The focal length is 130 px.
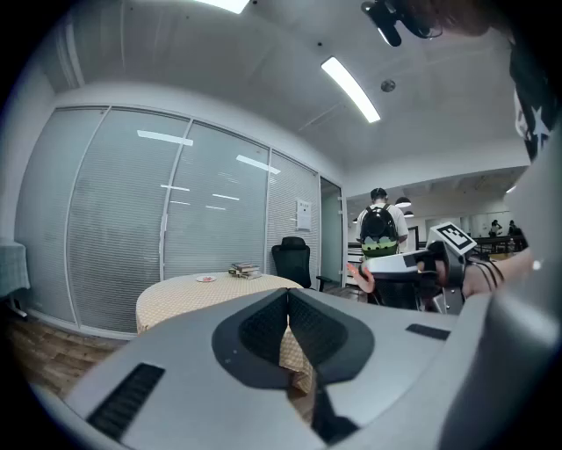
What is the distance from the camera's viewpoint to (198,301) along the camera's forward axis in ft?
1.781

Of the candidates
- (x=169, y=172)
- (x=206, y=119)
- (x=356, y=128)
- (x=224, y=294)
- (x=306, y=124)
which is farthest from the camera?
(x=356, y=128)

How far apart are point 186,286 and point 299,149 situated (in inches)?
96.43

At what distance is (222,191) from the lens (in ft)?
4.413

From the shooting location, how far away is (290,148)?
2.017 meters

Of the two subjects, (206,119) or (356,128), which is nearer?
(206,119)

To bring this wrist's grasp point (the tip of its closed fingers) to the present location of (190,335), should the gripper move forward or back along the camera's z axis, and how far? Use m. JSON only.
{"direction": "back", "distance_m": 0.059}

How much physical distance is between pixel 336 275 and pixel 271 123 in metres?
3.220

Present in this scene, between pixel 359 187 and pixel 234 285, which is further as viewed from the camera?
pixel 359 187

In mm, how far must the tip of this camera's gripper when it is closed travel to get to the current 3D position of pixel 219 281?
982

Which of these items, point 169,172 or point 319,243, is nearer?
point 169,172

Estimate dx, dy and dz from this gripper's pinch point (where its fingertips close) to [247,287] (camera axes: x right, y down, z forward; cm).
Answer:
(-24.2, 37.1, 71.5)

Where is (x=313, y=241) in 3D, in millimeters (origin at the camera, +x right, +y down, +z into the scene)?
(512, 278, 2161)

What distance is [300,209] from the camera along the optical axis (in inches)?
79.83

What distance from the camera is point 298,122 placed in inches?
86.85

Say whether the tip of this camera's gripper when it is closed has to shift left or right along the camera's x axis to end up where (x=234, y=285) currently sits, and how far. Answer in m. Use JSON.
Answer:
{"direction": "left", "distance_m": 0.340}

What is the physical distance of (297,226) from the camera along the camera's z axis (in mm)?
1958

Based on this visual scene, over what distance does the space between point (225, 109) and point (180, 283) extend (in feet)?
6.701

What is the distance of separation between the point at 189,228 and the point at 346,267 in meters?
2.985

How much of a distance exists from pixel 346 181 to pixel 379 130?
57.04 inches

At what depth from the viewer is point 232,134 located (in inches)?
56.41

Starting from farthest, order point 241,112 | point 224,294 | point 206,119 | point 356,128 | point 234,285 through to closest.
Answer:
1. point 356,128
2. point 241,112
3. point 206,119
4. point 234,285
5. point 224,294

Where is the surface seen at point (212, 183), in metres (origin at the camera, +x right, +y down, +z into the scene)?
(-0.734, -0.439, 1.283)

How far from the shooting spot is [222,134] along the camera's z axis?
135.8 cm

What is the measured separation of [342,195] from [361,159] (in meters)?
1.058

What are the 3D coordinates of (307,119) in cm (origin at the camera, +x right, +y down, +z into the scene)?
(52.4, -214.6, 228.4)

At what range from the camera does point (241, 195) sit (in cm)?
147.3
